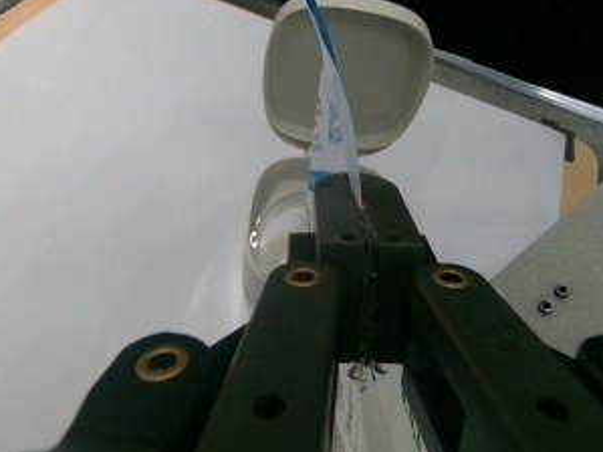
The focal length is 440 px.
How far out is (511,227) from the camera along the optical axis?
1.153 feet

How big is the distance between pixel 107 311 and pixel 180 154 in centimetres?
13.3

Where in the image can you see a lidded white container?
(299, 216)

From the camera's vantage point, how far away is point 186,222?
0.32m

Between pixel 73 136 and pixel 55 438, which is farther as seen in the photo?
pixel 73 136

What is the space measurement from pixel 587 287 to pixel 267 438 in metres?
0.12

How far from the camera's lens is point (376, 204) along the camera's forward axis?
10.8cm

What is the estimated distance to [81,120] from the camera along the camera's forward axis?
1.163 ft

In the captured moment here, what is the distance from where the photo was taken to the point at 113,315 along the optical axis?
10.92 inches

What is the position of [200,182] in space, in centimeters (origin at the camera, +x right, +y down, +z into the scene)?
(-7.6, -3.3, 33.7)

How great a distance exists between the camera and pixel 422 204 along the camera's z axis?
35.2 centimetres

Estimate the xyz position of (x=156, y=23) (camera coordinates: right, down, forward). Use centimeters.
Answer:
(-14.0, -19.7, 42.8)

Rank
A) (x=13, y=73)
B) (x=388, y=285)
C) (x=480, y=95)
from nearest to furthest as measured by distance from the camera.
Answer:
1. (x=388, y=285)
2. (x=13, y=73)
3. (x=480, y=95)

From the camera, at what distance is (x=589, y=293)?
126 millimetres

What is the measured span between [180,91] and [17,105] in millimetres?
125

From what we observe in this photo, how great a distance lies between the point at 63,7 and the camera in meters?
0.42

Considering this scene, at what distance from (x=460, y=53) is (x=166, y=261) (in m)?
1.26

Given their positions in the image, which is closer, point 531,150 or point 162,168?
point 162,168
